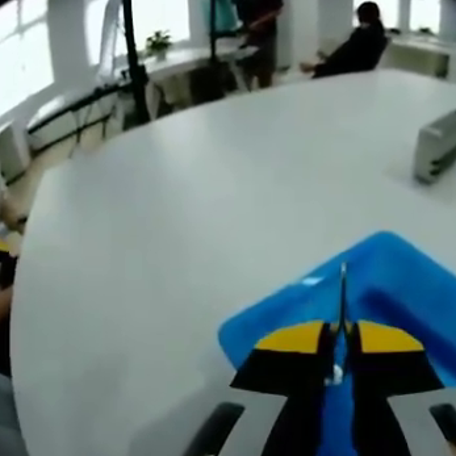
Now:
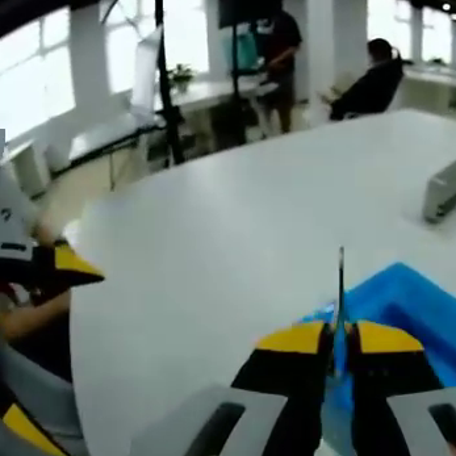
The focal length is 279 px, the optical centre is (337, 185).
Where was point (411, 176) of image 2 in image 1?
[398, 133]
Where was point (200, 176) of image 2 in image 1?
[169, 136]
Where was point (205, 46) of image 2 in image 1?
[186, 14]
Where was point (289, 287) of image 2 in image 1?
[246, 260]
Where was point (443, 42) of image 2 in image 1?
[432, 13]
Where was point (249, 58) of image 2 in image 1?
[227, 20]
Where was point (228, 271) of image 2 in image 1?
[175, 240]
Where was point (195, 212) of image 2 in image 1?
[150, 173]
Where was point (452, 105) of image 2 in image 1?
[439, 74]
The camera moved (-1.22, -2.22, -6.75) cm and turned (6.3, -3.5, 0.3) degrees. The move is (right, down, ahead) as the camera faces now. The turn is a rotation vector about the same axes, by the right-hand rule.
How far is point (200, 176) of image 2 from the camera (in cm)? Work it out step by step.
In image 1: (169, 136)
Lens distortion: too large to triangulate
Depth by eye ≈ 54.7 cm
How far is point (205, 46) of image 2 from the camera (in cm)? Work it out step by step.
In image 1: (186, 14)
Lens distortion: too large to triangulate
Depth by eye ≈ 318.8 cm
